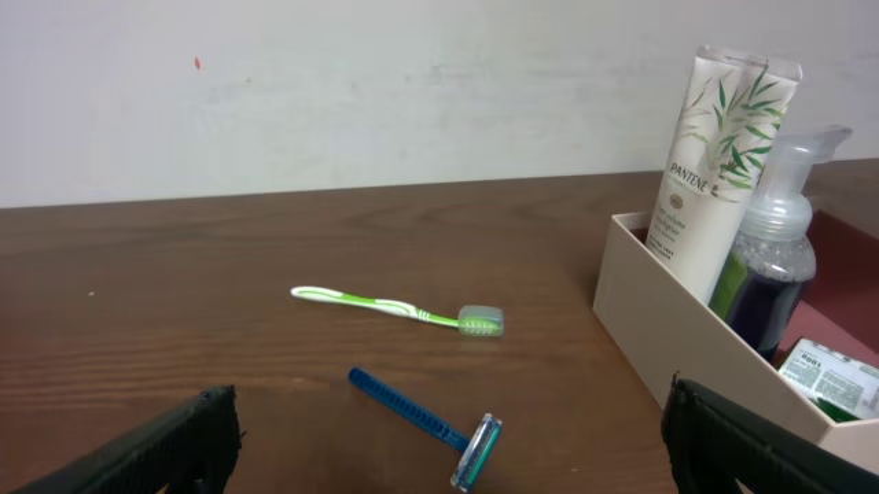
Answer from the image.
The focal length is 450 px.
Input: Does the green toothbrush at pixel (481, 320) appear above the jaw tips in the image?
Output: Yes
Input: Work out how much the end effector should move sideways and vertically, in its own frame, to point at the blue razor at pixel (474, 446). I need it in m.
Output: 0.019 m right; 0.146 m down
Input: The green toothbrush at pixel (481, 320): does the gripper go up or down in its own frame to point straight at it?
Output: Down
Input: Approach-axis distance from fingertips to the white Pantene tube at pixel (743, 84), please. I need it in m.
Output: 0.179 m
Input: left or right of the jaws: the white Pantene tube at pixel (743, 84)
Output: Right
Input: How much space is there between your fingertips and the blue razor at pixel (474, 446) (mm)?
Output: 184 mm
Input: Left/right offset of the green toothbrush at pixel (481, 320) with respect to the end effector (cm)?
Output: 3.1 cm right
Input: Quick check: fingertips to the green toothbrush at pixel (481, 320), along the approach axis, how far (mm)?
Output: 223 mm
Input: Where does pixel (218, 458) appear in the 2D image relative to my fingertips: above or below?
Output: Below
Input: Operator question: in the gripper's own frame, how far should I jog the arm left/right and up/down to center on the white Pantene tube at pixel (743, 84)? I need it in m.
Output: 0.161 m right; 0.047 m up
